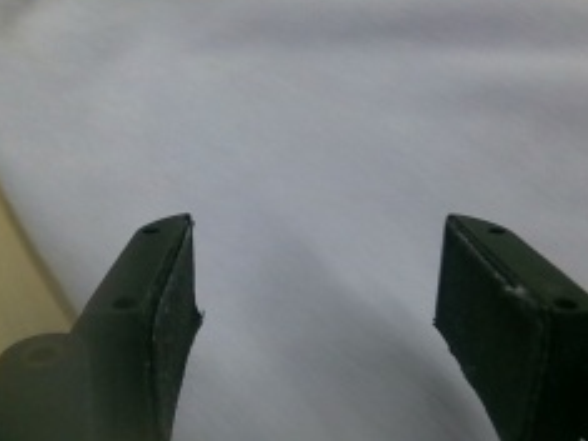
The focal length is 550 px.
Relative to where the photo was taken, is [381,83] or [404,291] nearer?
[404,291]

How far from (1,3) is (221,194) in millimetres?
164

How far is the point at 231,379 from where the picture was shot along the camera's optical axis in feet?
0.471

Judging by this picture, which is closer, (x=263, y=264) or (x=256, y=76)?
(x=263, y=264)

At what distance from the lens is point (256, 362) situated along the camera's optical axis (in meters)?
0.146

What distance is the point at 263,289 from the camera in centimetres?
15.8

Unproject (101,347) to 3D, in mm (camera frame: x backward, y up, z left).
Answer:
(-70, -16, 25)

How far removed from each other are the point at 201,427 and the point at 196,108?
0.115 meters

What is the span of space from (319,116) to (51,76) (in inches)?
4.57

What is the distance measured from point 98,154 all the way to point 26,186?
0.028 metres

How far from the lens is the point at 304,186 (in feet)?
0.580

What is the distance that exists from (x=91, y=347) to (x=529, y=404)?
0.059m

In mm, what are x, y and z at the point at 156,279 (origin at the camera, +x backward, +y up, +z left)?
(-79, -9, 20)

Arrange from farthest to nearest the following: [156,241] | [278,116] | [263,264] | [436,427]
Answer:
[278,116] → [263,264] → [436,427] → [156,241]

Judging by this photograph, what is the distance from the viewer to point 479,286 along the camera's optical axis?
88mm

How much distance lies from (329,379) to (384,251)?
4.1 cm

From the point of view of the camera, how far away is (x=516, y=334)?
0.253 ft

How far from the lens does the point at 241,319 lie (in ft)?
0.503

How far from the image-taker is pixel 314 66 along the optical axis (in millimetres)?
207

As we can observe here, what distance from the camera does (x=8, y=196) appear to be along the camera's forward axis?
18.8cm

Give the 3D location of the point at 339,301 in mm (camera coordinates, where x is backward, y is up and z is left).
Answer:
(-153, -23, -12)

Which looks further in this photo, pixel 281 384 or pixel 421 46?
pixel 421 46

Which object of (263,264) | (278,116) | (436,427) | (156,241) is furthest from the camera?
(278,116)
